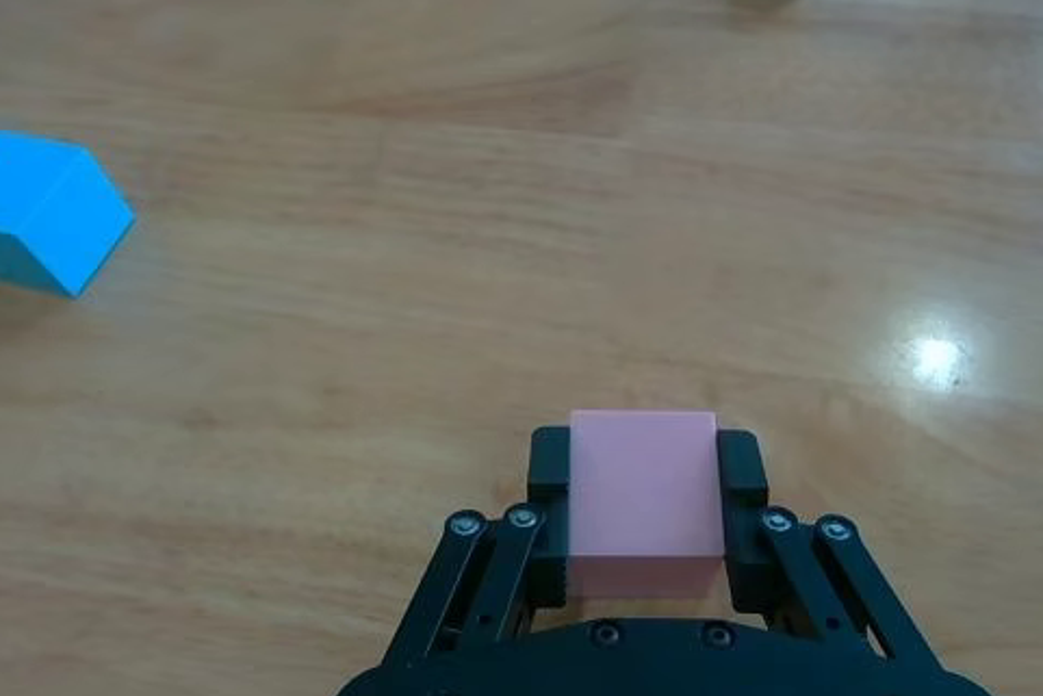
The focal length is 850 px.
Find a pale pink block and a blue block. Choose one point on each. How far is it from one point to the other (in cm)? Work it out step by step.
Pale pink block: at (647, 482), depth ≈ 16.4 cm
Blue block: at (29, 207), depth ≈ 21.7 cm
Difference in the image plane ≈ 16.5 cm
Depth difference = 21.7 - 16.4 = 5.3 cm
Total distance = sqrt(difference in the image plane^2 + depth difference^2) = sqrt(16.5^2 + 5.3^2) = 17.3 cm
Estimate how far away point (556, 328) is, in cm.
22.6
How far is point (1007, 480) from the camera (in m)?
0.20
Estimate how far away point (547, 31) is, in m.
0.30
